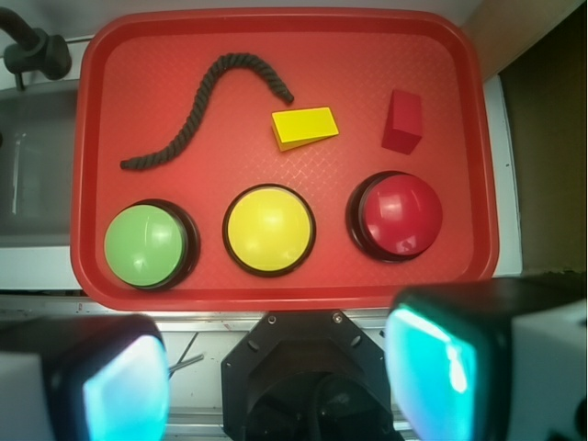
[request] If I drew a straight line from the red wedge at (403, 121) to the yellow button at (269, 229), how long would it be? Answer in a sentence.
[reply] From the red wedge at (403, 121) to the yellow button at (269, 229) it is 0.164 m.
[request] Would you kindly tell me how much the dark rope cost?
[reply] Sorry, I can't tell its price.
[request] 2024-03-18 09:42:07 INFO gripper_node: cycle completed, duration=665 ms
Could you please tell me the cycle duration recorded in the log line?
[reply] The recorded cycle duration is 665 ms.
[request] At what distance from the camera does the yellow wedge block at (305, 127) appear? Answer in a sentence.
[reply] The depth of the yellow wedge block at (305, 127) is 0.286 m.
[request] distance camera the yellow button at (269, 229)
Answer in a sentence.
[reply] The yellow button at (269, 229) appears at a camera distance of 0.258 m.
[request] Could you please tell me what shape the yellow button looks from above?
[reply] The yellow button looks round from above.
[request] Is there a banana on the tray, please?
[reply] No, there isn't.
